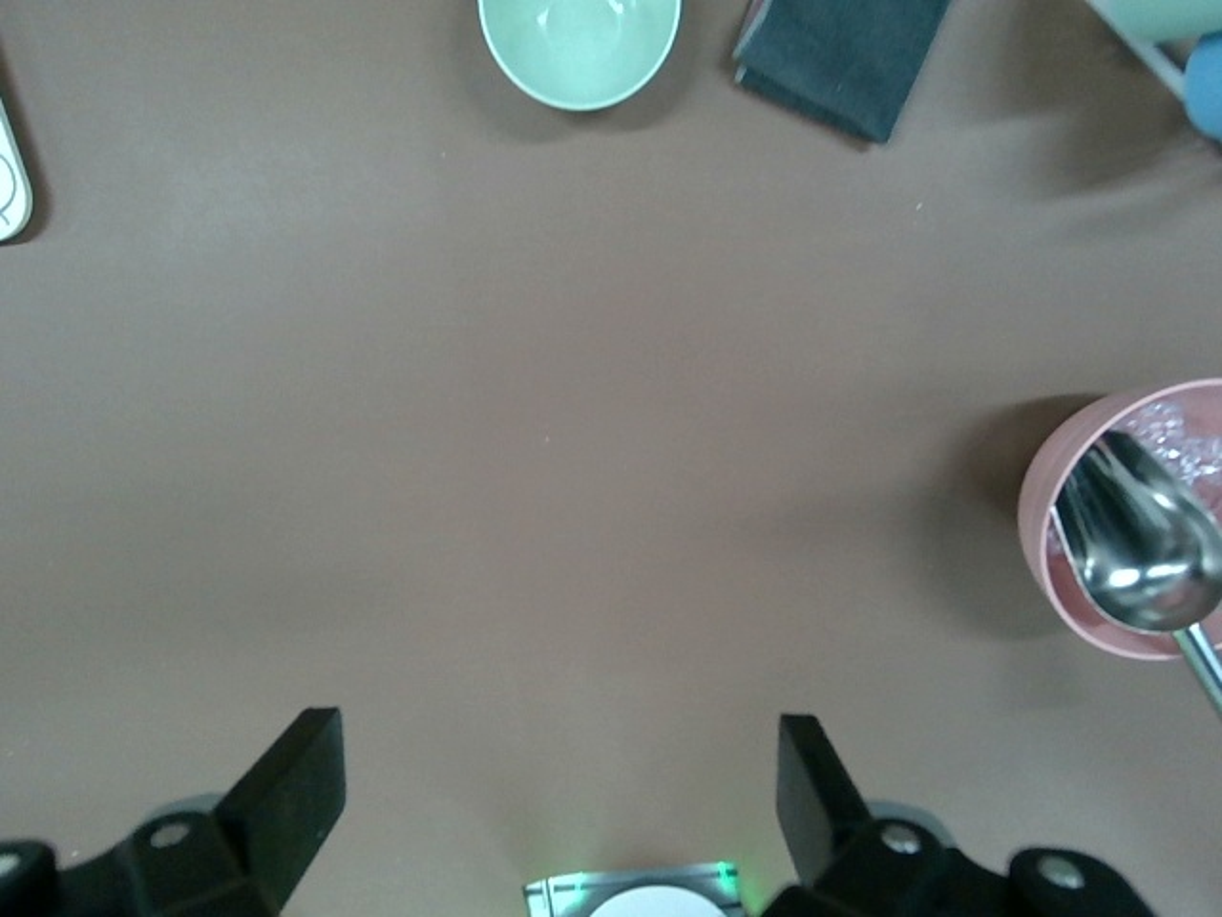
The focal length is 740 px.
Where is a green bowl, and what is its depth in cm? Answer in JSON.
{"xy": [579, 56], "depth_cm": 48.1}
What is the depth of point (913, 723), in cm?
62.7
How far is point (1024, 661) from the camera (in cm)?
61.2
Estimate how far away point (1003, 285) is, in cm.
53.1
